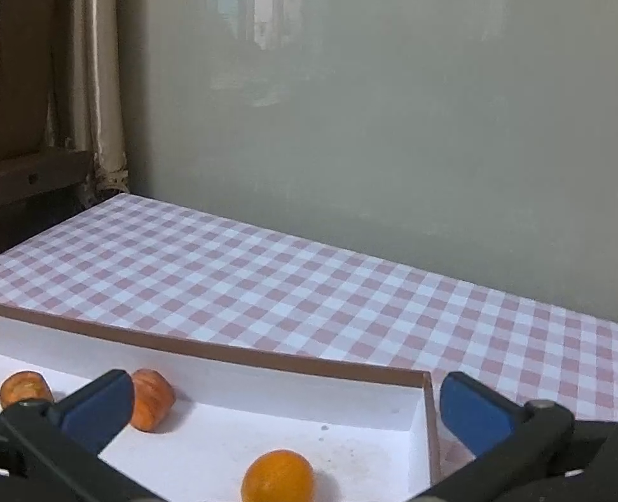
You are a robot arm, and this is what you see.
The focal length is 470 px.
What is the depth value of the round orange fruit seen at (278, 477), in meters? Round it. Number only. 0.19
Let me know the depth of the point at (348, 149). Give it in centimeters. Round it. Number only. 48
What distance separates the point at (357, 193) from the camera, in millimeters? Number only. 489
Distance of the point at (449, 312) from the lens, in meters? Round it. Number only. 0.37
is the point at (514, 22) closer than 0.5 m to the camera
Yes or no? Yes
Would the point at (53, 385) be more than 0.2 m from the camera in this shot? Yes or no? Yes
